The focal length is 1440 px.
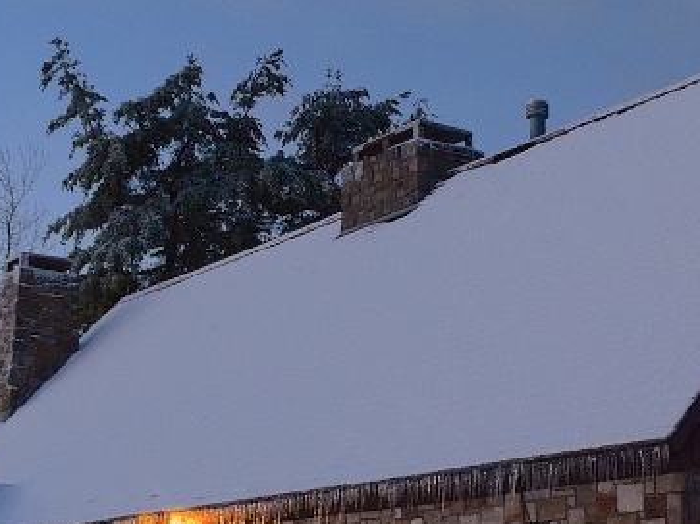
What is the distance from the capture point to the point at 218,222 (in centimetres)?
3969

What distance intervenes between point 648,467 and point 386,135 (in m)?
11.2

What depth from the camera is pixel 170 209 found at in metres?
39.0

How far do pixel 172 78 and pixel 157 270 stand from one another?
5423 mm

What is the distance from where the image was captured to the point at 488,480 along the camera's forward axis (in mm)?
12703

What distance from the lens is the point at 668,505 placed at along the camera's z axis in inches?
444

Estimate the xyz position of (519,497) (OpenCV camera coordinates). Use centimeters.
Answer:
(151, 210, 1265)

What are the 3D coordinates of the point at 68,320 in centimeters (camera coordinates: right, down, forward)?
(-537, 115, 2812)

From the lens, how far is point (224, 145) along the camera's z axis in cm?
4018

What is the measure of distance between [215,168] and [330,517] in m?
25.7

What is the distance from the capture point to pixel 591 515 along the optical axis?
39.2 feet

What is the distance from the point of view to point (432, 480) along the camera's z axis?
13.2 m

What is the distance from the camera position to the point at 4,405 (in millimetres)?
27025

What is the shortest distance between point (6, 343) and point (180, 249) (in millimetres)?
12028

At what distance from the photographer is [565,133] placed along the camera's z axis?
1896cm

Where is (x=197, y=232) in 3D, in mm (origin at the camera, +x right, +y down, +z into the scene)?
(-4051, -775, 39212)
